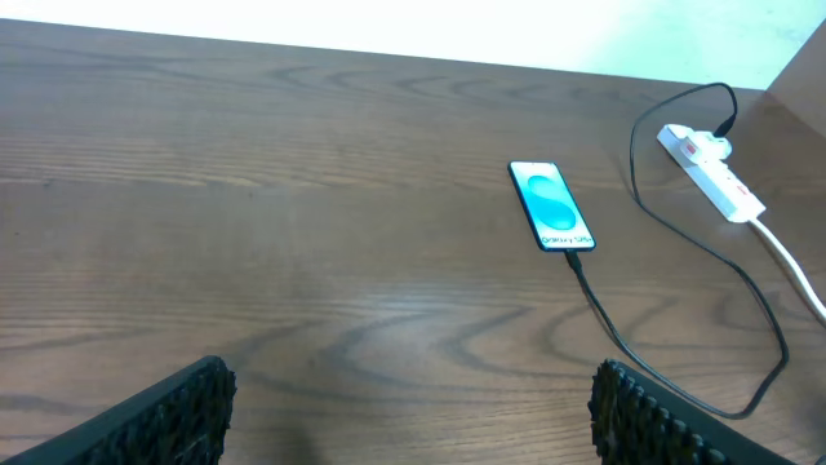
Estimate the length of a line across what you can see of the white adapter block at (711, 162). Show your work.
True size ≈ 17.6 cm
Opposite edges: (679, 125), (757, 215)
Size in pixels = √((757 − 679)² + (215 − 125)²) = 119 px
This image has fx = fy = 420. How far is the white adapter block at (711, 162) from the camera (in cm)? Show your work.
Distance from the camera = focal length × true size ÷ size in pixels = 420 × 17.6 ÷ 119 = 62.1 cm
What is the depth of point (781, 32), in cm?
89.1
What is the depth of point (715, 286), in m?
0.52
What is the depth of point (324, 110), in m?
0.61
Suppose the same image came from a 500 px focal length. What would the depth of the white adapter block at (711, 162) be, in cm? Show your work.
Distance from the camera = focal length × true size ÷ size in pixels = 500 × 17.6 ÷ 119 = 73.9 cm
